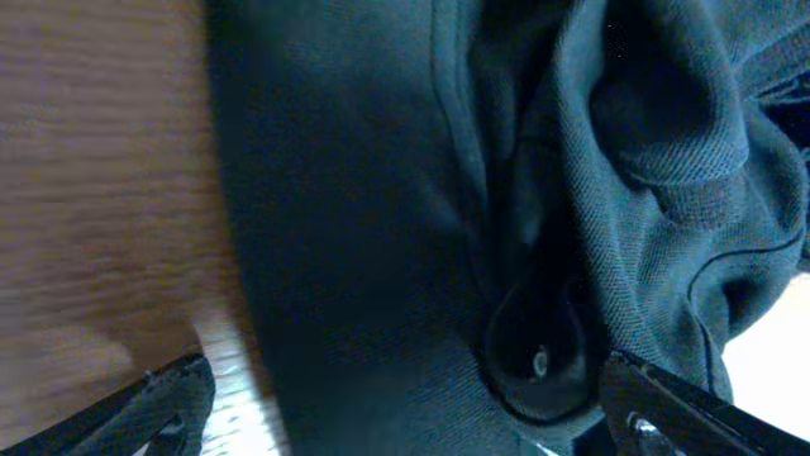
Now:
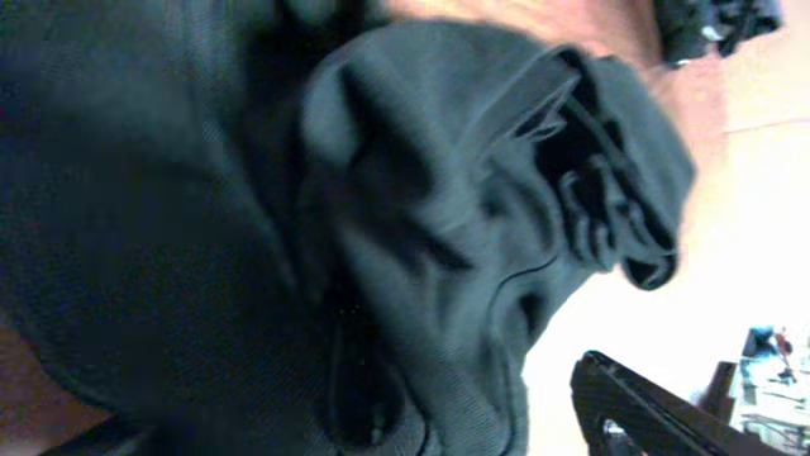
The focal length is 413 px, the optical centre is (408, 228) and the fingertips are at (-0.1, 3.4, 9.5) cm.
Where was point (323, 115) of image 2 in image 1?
[583, 35]
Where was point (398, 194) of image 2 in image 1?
[654, 128]
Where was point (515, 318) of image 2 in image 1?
[718, 302]
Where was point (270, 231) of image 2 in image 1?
[480, 162]
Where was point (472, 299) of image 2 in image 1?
[678, 265]
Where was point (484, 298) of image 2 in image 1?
[690, 268]
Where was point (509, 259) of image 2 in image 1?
[724, 236]
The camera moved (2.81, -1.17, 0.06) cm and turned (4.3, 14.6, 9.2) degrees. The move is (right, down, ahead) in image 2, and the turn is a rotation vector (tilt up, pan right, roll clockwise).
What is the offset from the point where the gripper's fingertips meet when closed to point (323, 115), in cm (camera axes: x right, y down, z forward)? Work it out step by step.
Same point in image 1: (583, 35)
Lens distortion: small
Corrected for the turn = (583, 35) rotated by (-4.3, -14.6, -9.2) degrees = (439, 67)
Parallax in x = 439 - 323 = 116 px
Pixels from centre = 439 - 408 = 31 px
Depth = (focal length * move right - pixels from centre * move ahead) / parallax = (413 * 2.81 - 31 * 0.06) / 116 = (1160.53 - 1.86) / 116 = 1158.67 / 116 = 10.0 cm
Right of the camera = (x - centre x) * depth / focal length = (323 - 408) * 10.0 / 413 = -2.1 cm
Down from the camera = (y - centre y) * depth / focal length = (115 - 228) * 10.0 / 413 = -2.7 cm
Offset = (right, down, depth) - fingertips = (-2.1, -2.7, 10.0) - (-0.1, 3.4, 9.5) = (-2.0, -6.1, 0.5) cm
Between the fingers? no
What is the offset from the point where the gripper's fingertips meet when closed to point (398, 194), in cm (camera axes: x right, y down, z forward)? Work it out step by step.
Same point in image 1: (654, 128)
Lens distortion: small
Corrected for the turn = (654, 128) rotated by (-4.3, -14.6, -9.2) degrees = (512, 143)
Parallax in x = 512 - 398 = 114 px
Pixels from centre = 512 - 408 = 104 px
Depth = (focal length * move right - pixels from centre * move ahead) / parallax = (413 * 2.81 - 104 * 0.06) / 114 = (1160.53 - 6.24) / 114 = 1154.29 / 114 = 10.1 cm
Right of the camera = (x - centre x) * depth / focal length = (398 - 408) * 10.1 / 413 = -0.2 cm
Down from the camera = (y - centre y) * depth / focal length = (194 - 228) * 10.1 / 413 = -0.8 cm
Offset = (right, down, depth) - fingertips = (-0.2, -0.8, 10.1) - (-0.1, 3.4, 9.5) = (-0.1, -4.2, 0.6) cm
Between the fingers? no
